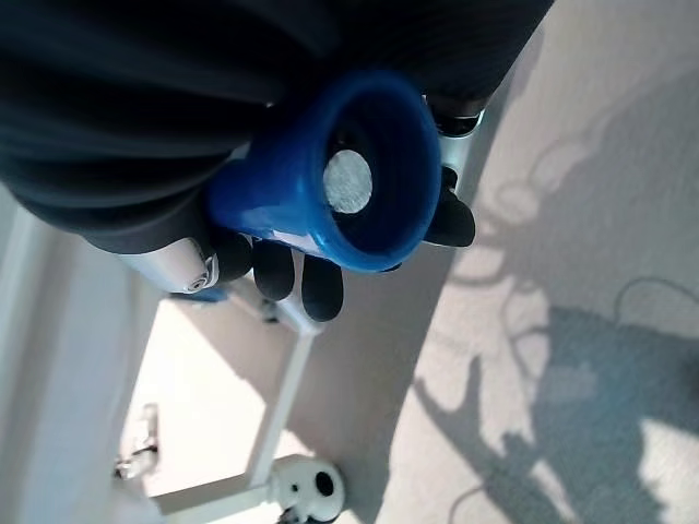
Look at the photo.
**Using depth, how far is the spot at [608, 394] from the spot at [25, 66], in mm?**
488 millimetres

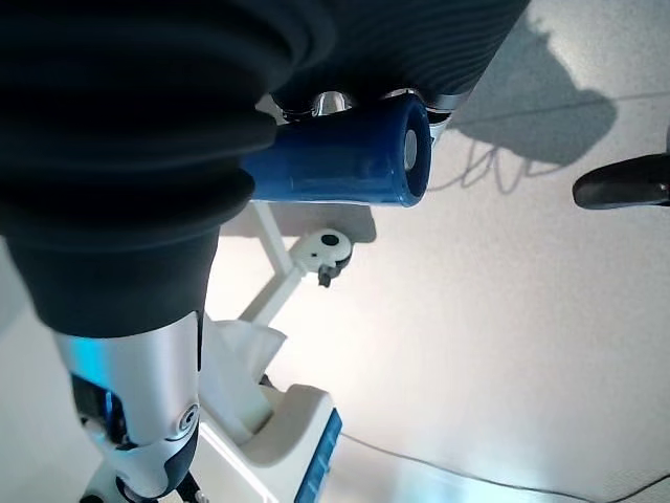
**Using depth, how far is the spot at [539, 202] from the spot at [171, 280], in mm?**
609 millimetres

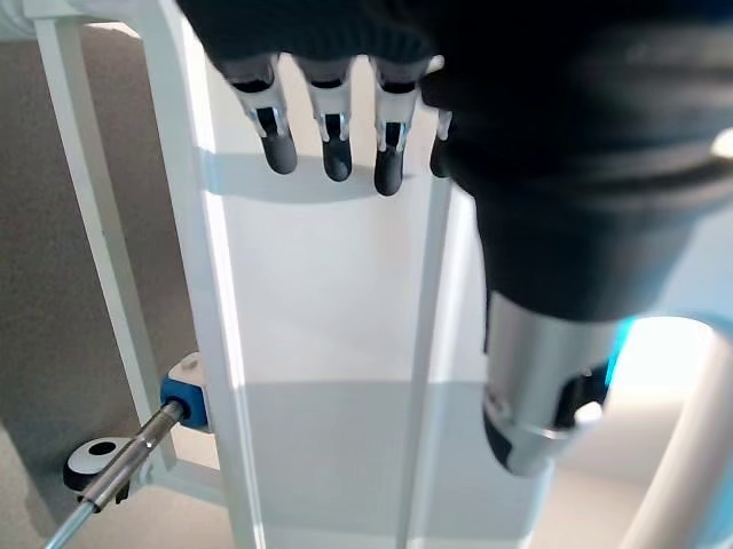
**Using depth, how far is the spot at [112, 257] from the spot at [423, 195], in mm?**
392 millimetres

